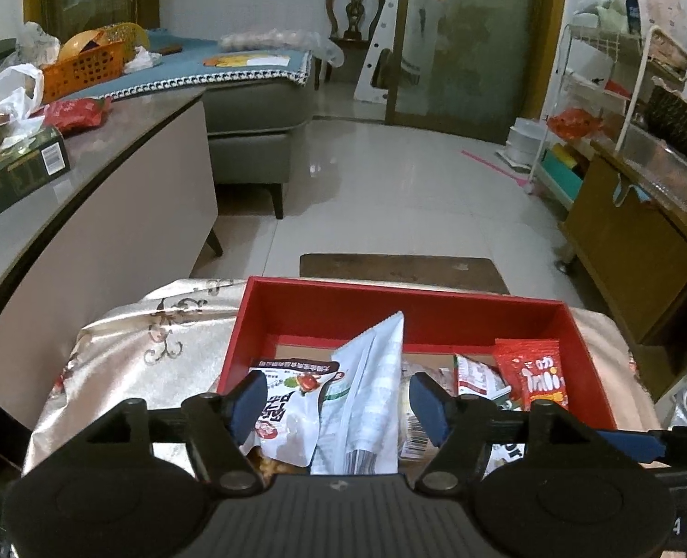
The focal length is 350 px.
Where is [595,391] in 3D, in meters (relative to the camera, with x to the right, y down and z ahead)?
(0.203, 0.087, 0.211)

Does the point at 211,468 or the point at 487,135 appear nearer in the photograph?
the point at 211,468

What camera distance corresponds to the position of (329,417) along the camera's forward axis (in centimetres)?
19.4

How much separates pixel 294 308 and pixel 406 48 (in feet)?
5.659

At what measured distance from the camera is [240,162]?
0.757m

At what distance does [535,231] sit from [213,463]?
118.4 centimetres

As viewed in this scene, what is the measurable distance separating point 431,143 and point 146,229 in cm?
140.5

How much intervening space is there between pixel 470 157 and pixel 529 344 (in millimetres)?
1363

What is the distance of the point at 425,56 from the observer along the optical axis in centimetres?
145.7

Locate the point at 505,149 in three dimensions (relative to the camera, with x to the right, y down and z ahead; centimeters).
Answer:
(79.0, -64.4, 147.1)

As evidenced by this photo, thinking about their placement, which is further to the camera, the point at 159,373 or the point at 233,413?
the point at 159,373

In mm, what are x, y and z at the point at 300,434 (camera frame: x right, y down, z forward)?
(-26, 93, 191)

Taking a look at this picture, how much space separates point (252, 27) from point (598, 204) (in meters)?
2.788

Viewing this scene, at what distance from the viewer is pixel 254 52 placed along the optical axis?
804 mm

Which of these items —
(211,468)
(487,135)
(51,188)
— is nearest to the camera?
(211,468)

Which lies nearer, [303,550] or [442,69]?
[303,550]

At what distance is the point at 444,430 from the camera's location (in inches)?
3.94

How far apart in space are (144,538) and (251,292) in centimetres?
21.7

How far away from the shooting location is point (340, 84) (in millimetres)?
2359

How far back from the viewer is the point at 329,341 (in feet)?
0.998

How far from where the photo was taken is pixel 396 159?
129.6 cm

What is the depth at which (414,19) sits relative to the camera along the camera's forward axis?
134.2 centimetres

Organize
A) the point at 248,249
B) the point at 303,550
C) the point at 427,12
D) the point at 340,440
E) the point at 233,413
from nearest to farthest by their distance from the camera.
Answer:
the point at 303,550
the point at 233,413
the point at 340,440
the point at 248,249
the point at 427,12
